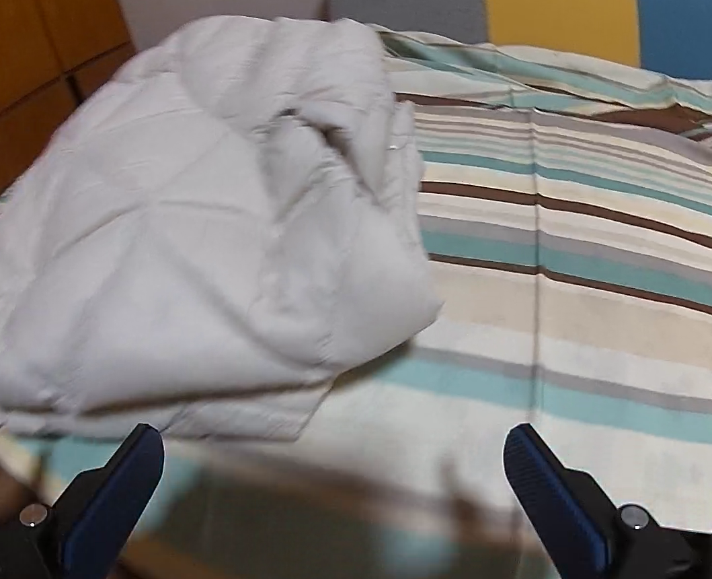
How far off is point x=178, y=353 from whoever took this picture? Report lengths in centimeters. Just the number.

14.3

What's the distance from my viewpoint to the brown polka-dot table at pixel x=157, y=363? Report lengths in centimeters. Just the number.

No brown polka-dot table in this image

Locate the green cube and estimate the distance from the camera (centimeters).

Green cube not found

